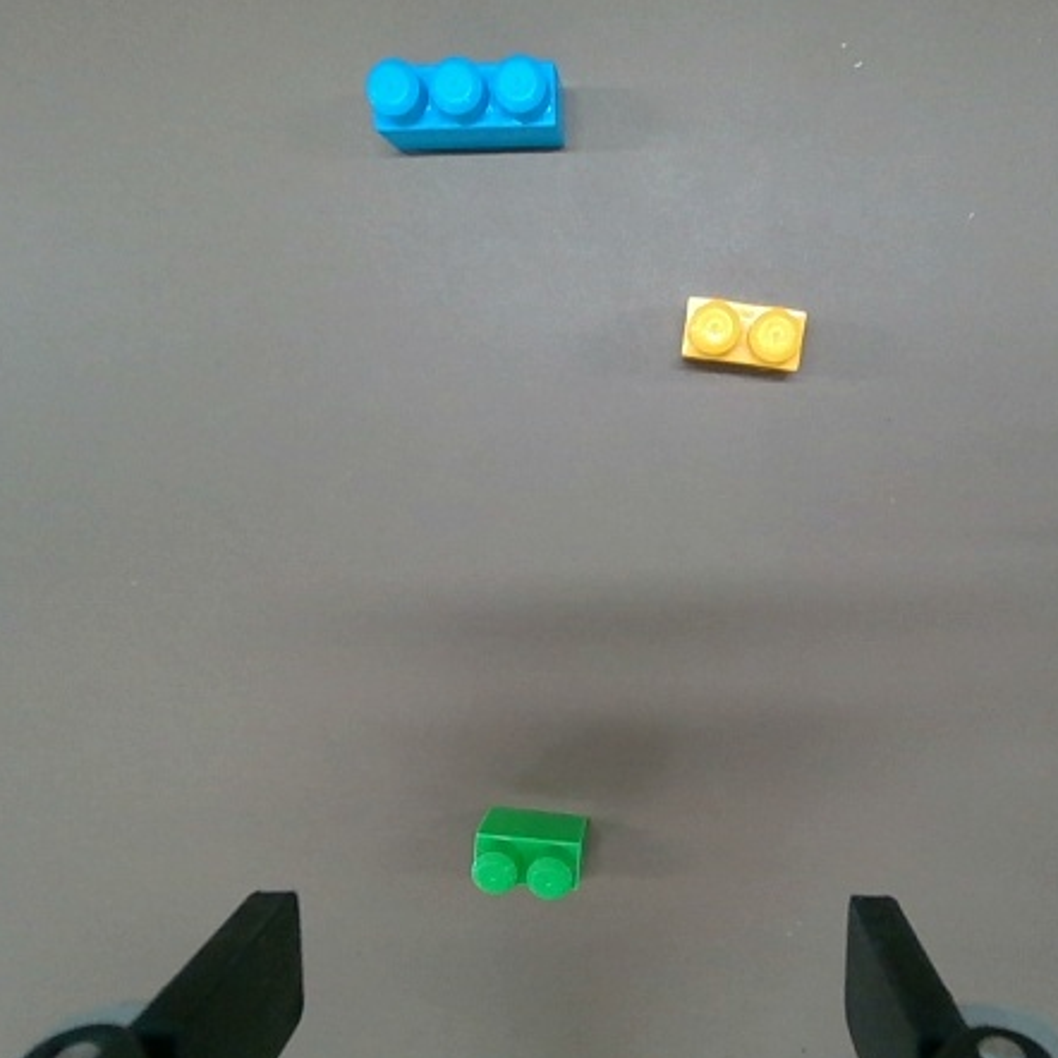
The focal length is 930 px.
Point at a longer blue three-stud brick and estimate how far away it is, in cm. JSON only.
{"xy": [451, 106], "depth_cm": 46.2}
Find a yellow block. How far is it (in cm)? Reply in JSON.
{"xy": [721, 329], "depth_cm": 47.4}
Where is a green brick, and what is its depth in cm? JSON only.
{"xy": [537, 848], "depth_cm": 54.7}
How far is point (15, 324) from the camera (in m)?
0.537
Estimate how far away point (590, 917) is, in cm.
59.2
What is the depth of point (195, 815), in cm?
59.0
